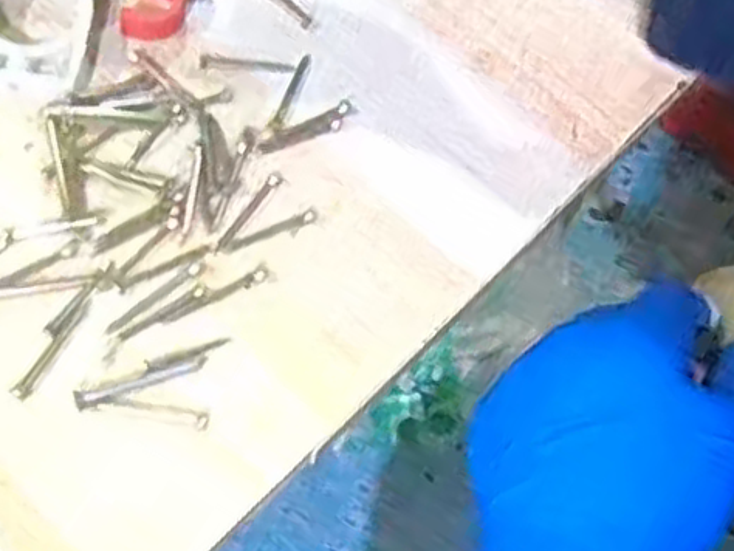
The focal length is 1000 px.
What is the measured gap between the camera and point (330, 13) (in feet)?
1.126

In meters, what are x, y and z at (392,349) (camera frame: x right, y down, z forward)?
(0.008, 0.022, 0.301)

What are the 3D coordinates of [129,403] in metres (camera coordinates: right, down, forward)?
(-0.068, 0.036, 0.282)

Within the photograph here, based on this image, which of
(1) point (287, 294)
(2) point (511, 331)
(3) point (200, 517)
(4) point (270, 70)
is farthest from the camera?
(2) point (511, 331)

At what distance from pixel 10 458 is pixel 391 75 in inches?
6.75

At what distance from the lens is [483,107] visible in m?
0.336

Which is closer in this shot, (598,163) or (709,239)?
(598,163)

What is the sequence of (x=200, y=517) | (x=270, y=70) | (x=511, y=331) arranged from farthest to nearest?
(x=511, y=331) → (x=270, y=70) → (x=200, y=517)

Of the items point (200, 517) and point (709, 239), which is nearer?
point (200, 517)

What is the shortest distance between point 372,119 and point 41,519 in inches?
6.30

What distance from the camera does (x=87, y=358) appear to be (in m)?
0.285

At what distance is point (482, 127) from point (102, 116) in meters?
0.123

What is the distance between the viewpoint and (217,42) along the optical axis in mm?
335

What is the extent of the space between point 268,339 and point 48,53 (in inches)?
4.65

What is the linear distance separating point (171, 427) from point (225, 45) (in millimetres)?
132

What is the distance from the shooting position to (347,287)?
30.7cm

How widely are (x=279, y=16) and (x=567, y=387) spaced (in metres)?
0.157

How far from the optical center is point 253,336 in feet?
0.967

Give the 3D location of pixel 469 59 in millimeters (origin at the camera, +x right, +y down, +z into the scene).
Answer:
(35, -73, 343)

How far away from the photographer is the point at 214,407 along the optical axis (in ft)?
0.934

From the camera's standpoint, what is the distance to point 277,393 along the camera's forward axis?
289mm

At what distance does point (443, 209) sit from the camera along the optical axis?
320 millimetres
